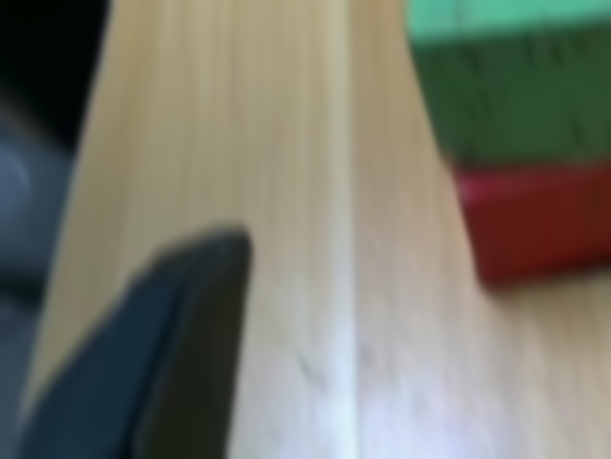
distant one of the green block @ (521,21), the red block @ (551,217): the red block
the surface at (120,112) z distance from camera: 27.4 cm
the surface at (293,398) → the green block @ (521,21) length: 10.6 cm
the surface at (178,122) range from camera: 26.4 cm
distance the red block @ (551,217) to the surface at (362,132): 7.8 cm
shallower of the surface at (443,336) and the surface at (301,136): the surface at (443,336)
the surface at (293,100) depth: 25.5 cm
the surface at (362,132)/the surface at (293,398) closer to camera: the surface at (293,398)
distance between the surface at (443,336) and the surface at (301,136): 8.2 cm
